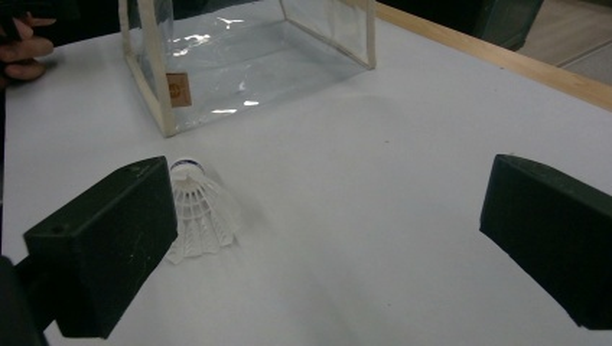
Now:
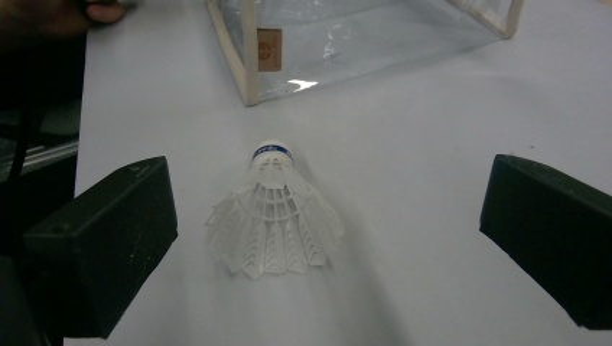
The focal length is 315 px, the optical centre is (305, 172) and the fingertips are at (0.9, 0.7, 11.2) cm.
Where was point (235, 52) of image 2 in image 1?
[154, 95]
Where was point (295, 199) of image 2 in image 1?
[207, 199]
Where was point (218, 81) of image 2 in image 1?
[139, 120]
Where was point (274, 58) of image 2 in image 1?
[184, 95]
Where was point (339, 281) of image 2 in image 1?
[245, 253]
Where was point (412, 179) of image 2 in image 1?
[301, 175]
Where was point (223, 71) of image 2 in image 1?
[143, 112]
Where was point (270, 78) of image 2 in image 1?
[184, 113]
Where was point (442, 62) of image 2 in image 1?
[323, 90]
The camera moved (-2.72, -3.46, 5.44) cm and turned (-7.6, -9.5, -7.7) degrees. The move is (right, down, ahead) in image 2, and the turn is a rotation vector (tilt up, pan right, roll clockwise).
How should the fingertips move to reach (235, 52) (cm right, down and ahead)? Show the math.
In image 1: (154, 95)
Lens distortion: small, but there's too little parallax to triangulate reliably
Depth by eye ≈ 28.3 cm
Right of the camera = (x − centre x) × depth ÷ focal length = (235 − 305) × 28.3 ÷ 315 = -6.3 cm
Down from the camera = (y − centre y) × depth ÷ focal length = (52 − 172) × 28.3 ÷ 315 = -10.8 cm
Offset = (right, down, depth) − fingertips = (-6.3, -10.8, 28.3) − (0.9, 0.7, 11.2) = (-7.2, -11.5, 17.1) cm
Between the fingers? no
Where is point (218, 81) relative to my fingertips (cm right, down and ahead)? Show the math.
In image 1: (139, 120)
Lens distortion: small
Corrected for the turn = (139, 120) rotated by (7.6, 9.5, 7.7) degrees = (207, 63)
Shift in y = 63 − 81 = -18 px
Pixels from centre = 63 − 172 = -109 px
Depth = (focal length × move down − pixels from centre × move ahead) ÷ shift = (315 × (-3.46) − (-109) × 5.44) ÷ (-18) = (-1089.9 − (-592.96)) ÷ (-18) = -496.94 ÷ (-18) = 27.6 cm
Right of the camera = (x − centre x) × depth ÷ focal length = (218 − 305) × 27.6 ÷ 315 = -7.6 cm
Down from the camera = (y − centre y) × depth ÷ focal length = (81 − 172) × 27.6 ÷ 315 = -8.0 cm
Offset = (right, down, depth) − fingertips = (-7.6, -8.0, 27.6) − (0.9, 0.7, 11.2) = (-8.5, -8.7, 16.4) cm
Between the fingers? no
